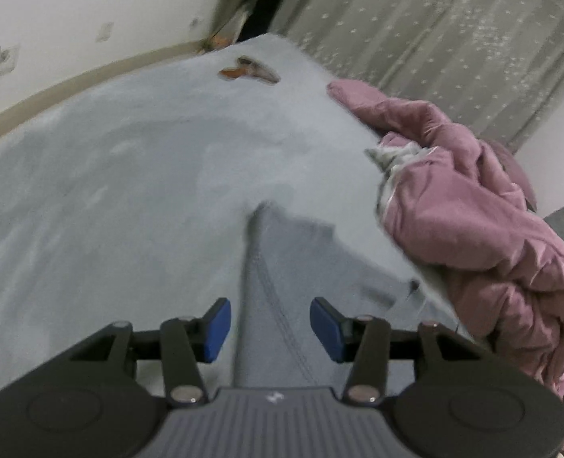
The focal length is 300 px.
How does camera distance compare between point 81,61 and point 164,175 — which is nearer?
point 164,175

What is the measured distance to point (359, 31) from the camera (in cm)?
183.4

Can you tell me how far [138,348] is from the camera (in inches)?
3.27

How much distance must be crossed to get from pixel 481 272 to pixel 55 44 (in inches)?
55.29

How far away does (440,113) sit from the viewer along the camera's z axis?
2.572 feet

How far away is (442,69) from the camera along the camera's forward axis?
6.105 ft

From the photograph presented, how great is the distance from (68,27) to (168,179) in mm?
1027

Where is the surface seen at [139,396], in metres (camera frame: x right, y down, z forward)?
(-0.032, 0.038, 0.054)

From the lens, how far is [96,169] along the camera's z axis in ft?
0.802

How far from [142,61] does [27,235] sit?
1.610 metres

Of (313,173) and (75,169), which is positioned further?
(313,173)

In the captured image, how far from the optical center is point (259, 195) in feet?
1.217

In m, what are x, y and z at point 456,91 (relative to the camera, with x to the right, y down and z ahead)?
(1.415, -1.122, 1.941)

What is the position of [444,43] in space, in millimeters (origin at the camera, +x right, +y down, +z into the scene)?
(1259, -1431, 1721)

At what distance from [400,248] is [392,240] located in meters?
0.019

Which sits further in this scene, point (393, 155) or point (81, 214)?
point (393, 155)

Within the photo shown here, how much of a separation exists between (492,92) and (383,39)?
1.034 m

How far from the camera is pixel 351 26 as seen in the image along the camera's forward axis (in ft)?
5.965

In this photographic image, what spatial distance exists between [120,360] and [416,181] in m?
0.566

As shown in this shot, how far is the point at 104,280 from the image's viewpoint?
0.191m

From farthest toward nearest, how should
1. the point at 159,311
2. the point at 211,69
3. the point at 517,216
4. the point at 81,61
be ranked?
the point at 81,61 → the point at 211,69 → the point at 517,216 → the point at 159,311

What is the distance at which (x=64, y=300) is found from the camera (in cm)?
16.7

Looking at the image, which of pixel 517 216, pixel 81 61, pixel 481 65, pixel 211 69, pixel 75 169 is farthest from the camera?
pixel 481 65
